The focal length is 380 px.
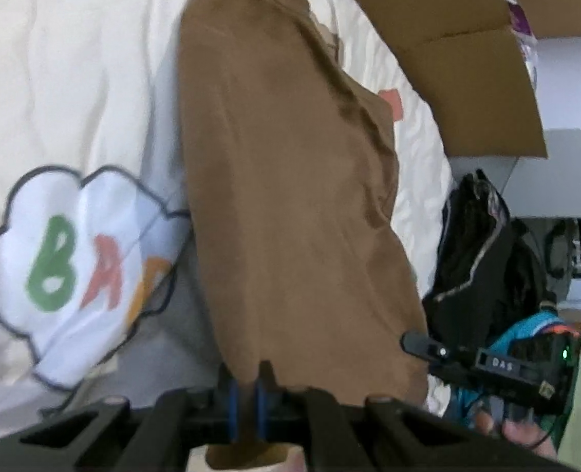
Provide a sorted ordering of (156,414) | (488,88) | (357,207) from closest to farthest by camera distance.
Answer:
(156,414) < (357,207) < (488,88)

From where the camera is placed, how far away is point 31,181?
0.451ft

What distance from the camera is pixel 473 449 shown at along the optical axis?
0.06 meters

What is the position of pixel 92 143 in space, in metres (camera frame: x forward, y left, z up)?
(0.161, 0.094, 0.047)

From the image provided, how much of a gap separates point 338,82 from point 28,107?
0.792 ft

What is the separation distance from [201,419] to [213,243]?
7.2cm

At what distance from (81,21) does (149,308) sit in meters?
0.16

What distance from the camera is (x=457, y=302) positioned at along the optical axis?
471 millimetres

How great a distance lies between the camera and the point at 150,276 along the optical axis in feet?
0.60

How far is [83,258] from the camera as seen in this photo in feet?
0.51

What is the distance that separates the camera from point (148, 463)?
56mm

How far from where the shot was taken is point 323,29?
1.092ft

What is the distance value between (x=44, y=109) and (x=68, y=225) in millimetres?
58

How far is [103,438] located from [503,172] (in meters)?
0.73

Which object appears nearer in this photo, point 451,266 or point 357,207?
point 357,207

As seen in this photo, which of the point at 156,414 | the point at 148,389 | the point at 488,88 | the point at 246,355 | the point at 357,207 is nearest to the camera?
the point at 156,414

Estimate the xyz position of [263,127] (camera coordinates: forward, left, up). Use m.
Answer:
(0.240, 0.016, 0.071)

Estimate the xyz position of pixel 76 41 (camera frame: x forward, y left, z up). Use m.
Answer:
(0.155, 0.106, 0.104)

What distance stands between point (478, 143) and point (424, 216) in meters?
0.21

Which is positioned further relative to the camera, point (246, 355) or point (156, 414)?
point (246, 355)

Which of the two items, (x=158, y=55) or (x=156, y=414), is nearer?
(x=156, y=414)

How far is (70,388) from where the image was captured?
140mm

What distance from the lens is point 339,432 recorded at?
7.2cm
